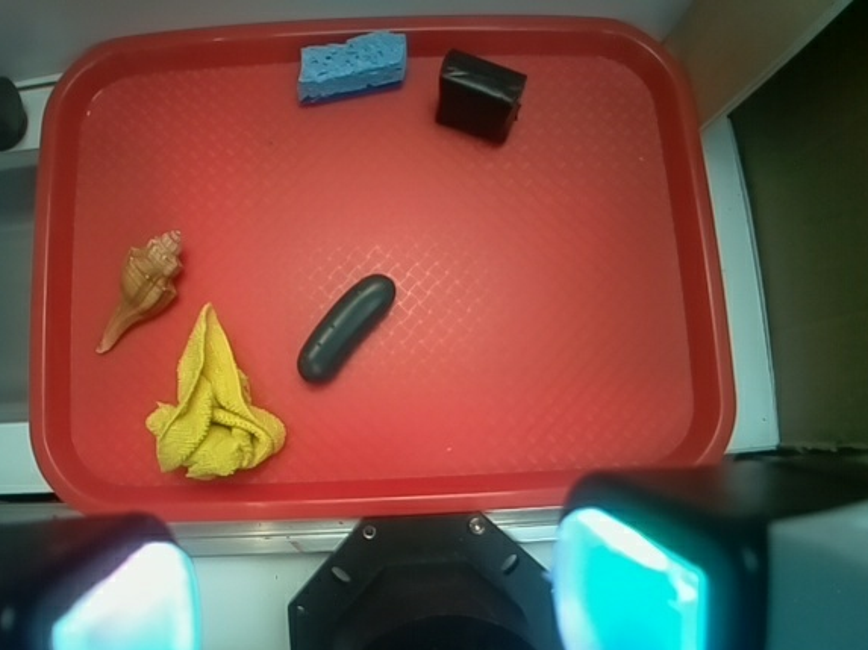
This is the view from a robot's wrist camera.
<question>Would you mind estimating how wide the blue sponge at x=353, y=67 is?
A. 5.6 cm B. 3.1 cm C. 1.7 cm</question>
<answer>B. 3.1 cm</answer>
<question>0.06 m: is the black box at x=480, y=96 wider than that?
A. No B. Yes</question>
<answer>A. No</answer>
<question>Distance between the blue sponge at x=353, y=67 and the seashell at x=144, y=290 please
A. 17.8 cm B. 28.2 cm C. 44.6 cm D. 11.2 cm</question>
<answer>A. 17.8 cm</answer>
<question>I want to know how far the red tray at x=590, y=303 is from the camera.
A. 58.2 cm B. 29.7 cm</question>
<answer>B. 29.7 cm</answer>
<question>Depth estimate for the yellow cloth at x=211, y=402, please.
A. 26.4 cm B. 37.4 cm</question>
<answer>A. 26.4 cm</answer>
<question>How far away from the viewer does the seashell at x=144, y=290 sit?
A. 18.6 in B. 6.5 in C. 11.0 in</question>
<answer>C. 11.0 in</answer>
